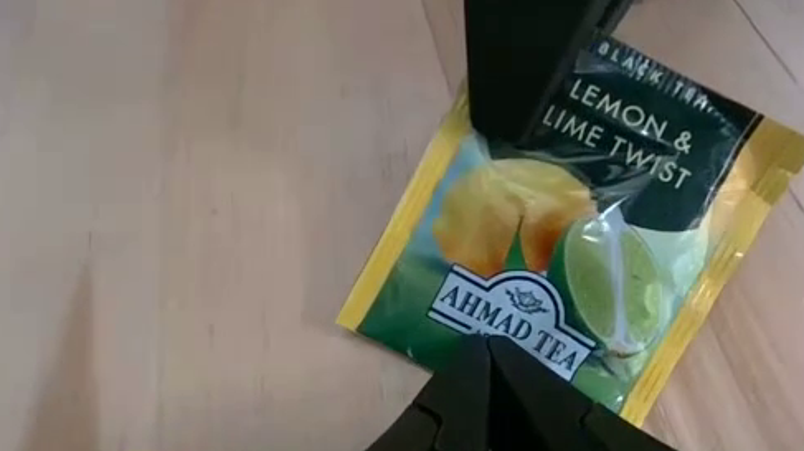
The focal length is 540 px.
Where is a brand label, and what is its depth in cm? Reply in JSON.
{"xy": [492, 306], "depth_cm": 11.5}
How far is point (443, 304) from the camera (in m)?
0.117
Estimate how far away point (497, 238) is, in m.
0.113
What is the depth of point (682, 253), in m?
0.110
